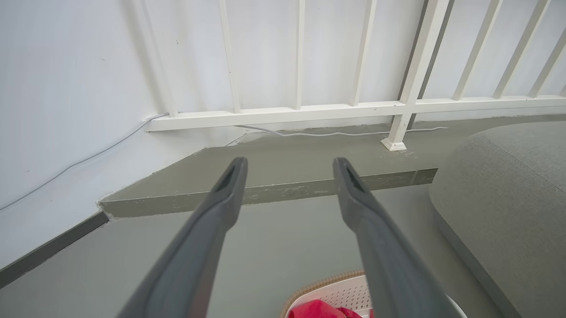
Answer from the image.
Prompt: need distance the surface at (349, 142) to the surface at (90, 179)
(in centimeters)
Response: 86.2 cm

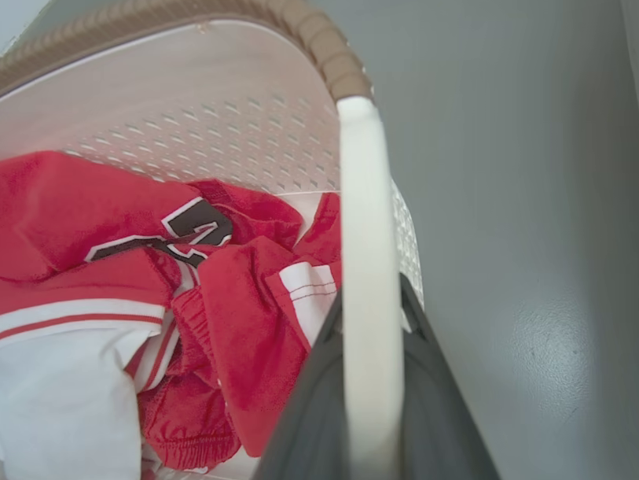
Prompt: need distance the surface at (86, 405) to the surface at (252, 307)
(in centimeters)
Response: 10.5 cm

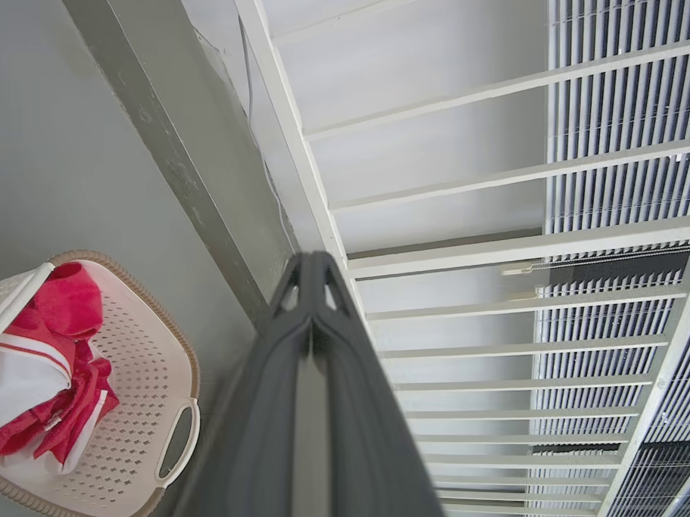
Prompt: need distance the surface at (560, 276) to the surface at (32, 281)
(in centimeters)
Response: 111.8 cm

